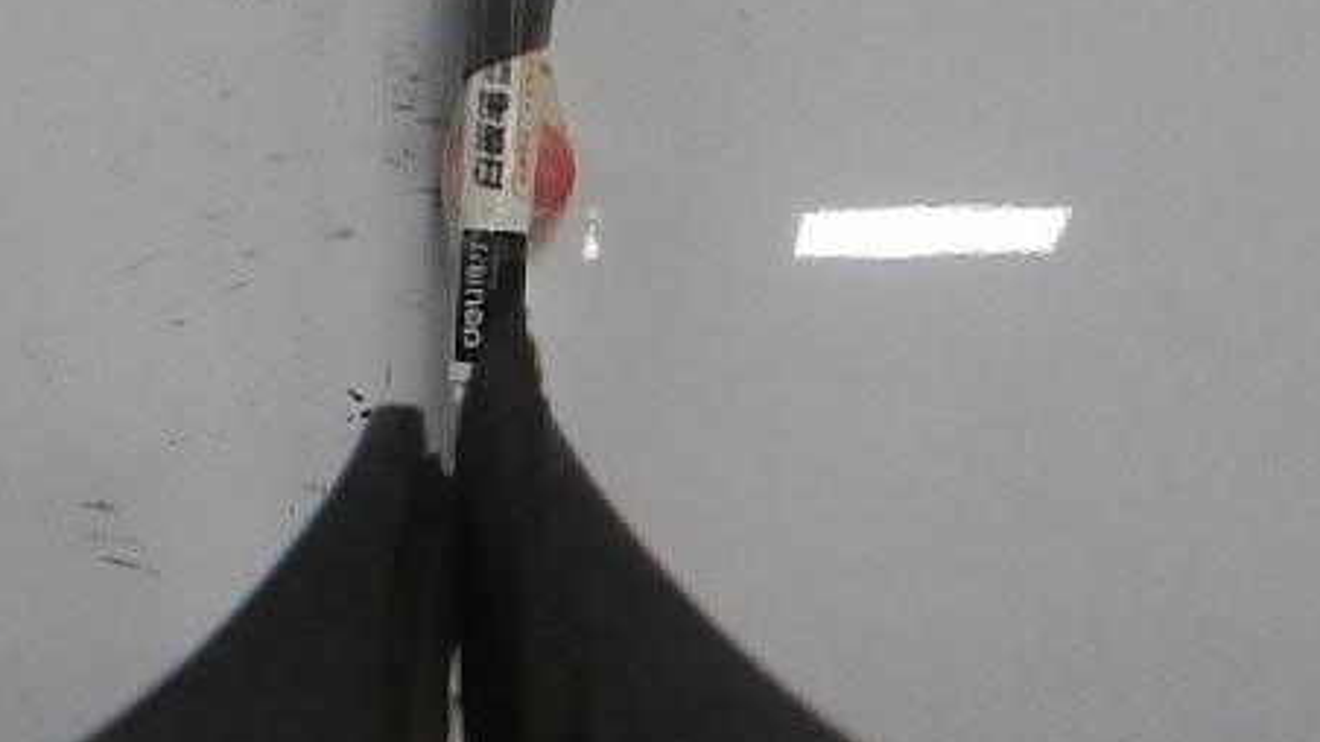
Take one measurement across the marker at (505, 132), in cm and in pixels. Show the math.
True size: about 1.4 cm
Endpoints: (461, 130), (540, 134)
Size in the image = sqrt((540 - 461)^2 + (134 - 130)^2) = 79 px
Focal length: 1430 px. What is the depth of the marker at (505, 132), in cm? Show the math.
Distance = focal length * true size / size in the image = 1430 * 1.4 / 79 = 25.3 cm
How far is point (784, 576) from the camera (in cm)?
31.9
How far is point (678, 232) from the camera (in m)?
0.327
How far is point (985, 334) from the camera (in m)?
0.324
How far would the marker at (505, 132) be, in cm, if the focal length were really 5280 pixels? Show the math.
Distance = focal length * true size / size in the image = 5280 * 1.4 / 79 = 93.6 cm
